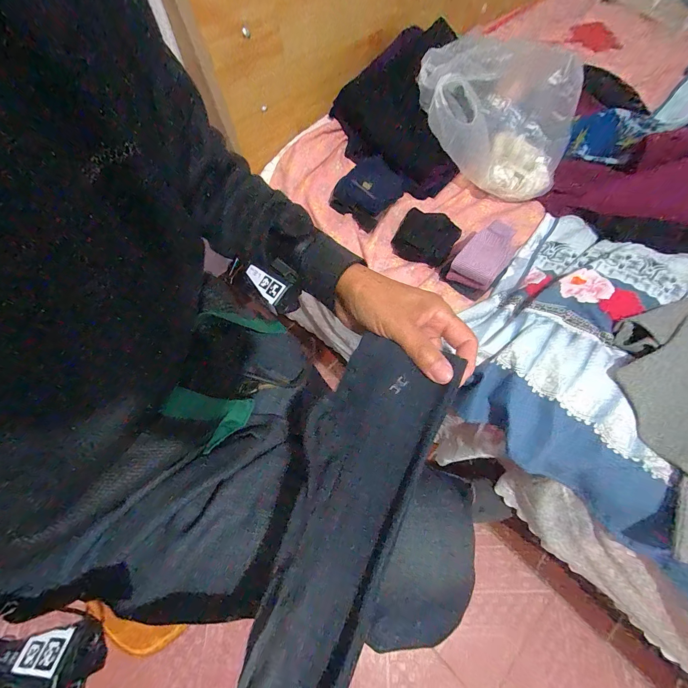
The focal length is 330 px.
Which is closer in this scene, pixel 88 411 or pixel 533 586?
pixel 88 411

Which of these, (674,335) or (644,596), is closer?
(674,335)

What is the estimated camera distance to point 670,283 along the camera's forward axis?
0.582m

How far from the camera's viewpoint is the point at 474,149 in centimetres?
68.0

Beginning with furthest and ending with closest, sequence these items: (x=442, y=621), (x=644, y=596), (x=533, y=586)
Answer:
(x=533, y=586) > (x=644, y=596) > (x=442, y=621)

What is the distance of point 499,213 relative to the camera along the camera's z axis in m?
0.724

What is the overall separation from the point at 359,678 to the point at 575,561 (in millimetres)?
548

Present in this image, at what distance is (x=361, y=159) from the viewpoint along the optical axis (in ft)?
2.492

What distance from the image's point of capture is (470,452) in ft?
2.237

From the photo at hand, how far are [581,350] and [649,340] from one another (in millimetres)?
91

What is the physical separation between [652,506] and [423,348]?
502 millimetres

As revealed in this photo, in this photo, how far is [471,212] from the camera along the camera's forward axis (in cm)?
73.1

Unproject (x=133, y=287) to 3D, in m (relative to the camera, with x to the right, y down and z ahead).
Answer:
(-0.217, -0.058, 0.337)

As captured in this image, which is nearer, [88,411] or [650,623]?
[88,411]

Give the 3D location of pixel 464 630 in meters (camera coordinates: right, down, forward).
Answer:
(0.286, 0.683, 0.779)

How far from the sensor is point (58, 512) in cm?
28.4

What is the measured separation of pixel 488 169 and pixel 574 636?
1088 mm

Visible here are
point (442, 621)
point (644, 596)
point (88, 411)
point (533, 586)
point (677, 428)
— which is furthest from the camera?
point (533, 586)

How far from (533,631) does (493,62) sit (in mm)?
1215

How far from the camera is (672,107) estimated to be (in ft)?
2.934

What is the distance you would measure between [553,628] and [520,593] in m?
0.092

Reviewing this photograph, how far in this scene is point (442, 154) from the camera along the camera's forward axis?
0.686m

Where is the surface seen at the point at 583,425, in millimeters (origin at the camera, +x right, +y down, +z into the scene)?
(375, 127, 512)
